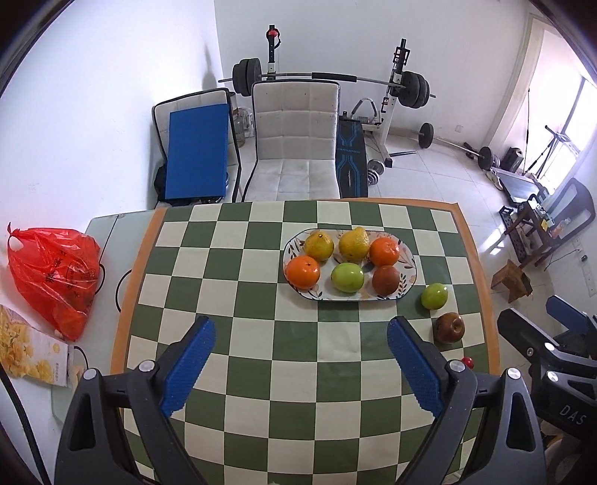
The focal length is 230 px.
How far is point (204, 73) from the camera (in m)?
1.19
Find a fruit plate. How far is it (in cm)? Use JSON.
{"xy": [324, 290], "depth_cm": 42.4}
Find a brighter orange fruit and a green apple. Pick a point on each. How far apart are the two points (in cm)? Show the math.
Brighter orange fruit: pixel (301, 271), depth ≈ 39.1 cm
Green apple: pixel (347, 275), depth ≈ 39.2 cm
Gap across the image ≈ 8.0 cm
Depth gap = 39.2 − 39.1 = 0.1 cm
Distance = √(gap across the image² + depth gap²) = √(8.0² + 0.1²) = 8.0 cm
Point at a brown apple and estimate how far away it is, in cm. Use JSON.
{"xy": [448, 327], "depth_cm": 34.2}
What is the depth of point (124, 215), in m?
0.54
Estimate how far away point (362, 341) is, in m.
0.38
